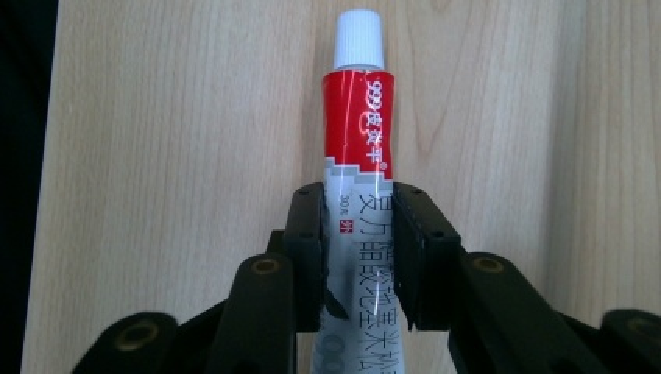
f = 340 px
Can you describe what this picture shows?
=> Two black gripper fingers are closed around a red and white tube with a white cap and Chinese writing, with a light wood-grain surface behind it.
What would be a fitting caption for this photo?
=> A robot gripper holds a red and white ointment tube over a wooden surface.
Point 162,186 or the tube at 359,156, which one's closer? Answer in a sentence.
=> Between the tube at 359,156 and point 162,186, the one more in the foreground is the tube at 359,156.
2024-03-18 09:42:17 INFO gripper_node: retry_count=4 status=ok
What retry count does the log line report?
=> The log line reports a retry count of 4.
